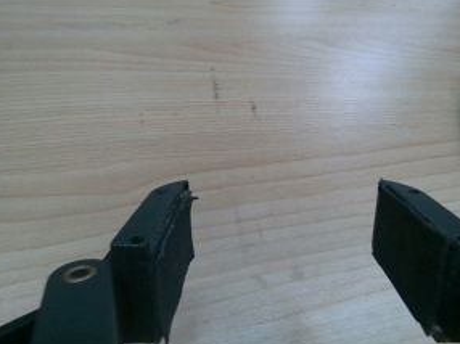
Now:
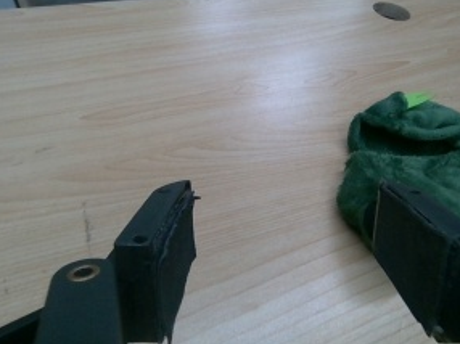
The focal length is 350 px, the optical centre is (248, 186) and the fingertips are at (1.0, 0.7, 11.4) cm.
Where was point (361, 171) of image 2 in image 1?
out of view
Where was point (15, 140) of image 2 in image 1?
[150, 11]
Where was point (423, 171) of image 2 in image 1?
out of view
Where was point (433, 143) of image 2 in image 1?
out of view
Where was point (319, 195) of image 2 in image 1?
[448, 103]
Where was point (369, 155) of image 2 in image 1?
out of view
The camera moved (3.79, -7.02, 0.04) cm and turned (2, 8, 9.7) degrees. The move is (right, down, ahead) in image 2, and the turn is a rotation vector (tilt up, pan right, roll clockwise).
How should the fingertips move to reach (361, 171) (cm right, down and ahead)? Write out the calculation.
Same point in image 1: out of view, so can't triangulate
Depth by eye ≈ 23.5 cm
Right of the camera = (x − centre x) × depth ÷ focal length = (361 − 248) × 23.5 ÷ 350 = 7.6 cm
Down from the camera = (y − centre y) × depth ÷ focal length = (171 − 186) × 23.5 ÷ 350 = -1.0 cm
From the fingertips = (right, down, depth) − fingertips = (7.6, -1.0, 23.5) − (1.0, 0.7, 11.4) = (6.6, -1.7, 12.1) cm
Is that point where the fingertips would close? no
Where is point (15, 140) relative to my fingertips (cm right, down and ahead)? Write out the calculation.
Same point in image 1: (150, 11)
Lens distortion: small
Without the rotation = (150, 11) rotated by (-2, -8, -9.7) degrees = (68, 40)
Disparity in y = 40 − 140 = -100 px
Pixels from centre = 40 − 186 = -146 px
Depth = (focal length × move down − pixels from centre × move ahead) ÷ disparity = (350 × (-7.02) − (-146) × 0.04) ÷ (-100) = (-2457 − (-5.84)) ÷ (-100) = -2451.16 ÷ (-100) = 24.5 cm
Right of the camera = (x − centre x) × depth ÷ focal length = (15 − 248) × 24.5 ÷ 350 = -16.3 cm
Down from the camera = (y − centre y) × depth ÷ focal length = (140 − 186) × 24.5 ÷ 350 = -3.2 cm
From the fingertips = (right, down, depth) − fingertips = (-16.3, -3.2, 24.5) − (1.0, 0.7, 11.4) = (-17.3, -3.9, 13.1) cm
Is that point where the fingertips would close? no
